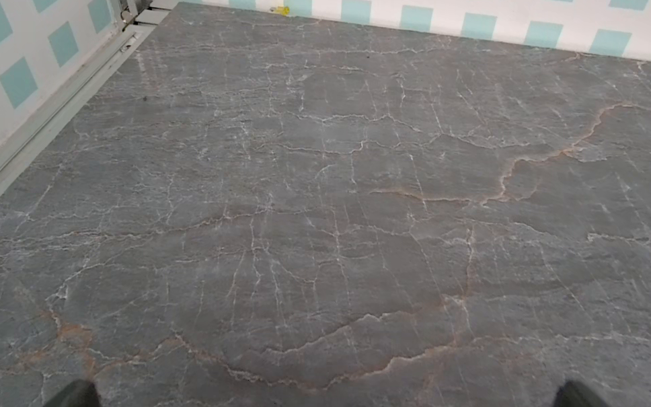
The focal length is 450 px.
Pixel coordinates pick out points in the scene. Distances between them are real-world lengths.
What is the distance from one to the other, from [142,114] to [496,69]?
0.275 meters

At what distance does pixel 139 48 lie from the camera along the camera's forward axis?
366 mm

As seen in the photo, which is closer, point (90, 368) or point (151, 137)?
point (90, 368)

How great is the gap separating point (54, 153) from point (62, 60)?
16.0 cm

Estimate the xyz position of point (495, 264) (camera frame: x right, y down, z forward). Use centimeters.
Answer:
(9.0, 2.8, 24.3)

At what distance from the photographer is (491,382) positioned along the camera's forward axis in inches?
8.10

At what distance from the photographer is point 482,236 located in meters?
0.255

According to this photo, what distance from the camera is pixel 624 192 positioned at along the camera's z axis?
0.278 m

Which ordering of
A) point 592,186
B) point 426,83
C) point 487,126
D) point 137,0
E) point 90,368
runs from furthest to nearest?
point 137,0, point 426,83, point 487,126, point 592,186, point 90,368

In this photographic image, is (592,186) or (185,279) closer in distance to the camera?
(185,279)

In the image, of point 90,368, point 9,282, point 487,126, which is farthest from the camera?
point 487,126

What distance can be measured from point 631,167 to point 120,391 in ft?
1.030

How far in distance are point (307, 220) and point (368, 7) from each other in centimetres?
26.4

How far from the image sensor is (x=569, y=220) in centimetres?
26.2

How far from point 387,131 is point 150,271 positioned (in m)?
0.171

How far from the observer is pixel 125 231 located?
0.250 metres

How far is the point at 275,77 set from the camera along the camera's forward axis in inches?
13.60

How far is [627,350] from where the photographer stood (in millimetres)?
216

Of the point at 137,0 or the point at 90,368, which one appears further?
the point at 137,0

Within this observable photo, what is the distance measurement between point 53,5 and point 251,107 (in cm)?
21.5

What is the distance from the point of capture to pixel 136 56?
0.360 meters

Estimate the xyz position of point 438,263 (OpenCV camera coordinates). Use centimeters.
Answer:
(6.0, 2.8, 24.3)

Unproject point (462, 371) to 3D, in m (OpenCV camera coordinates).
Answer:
(0.061, 0.068, 0.208)
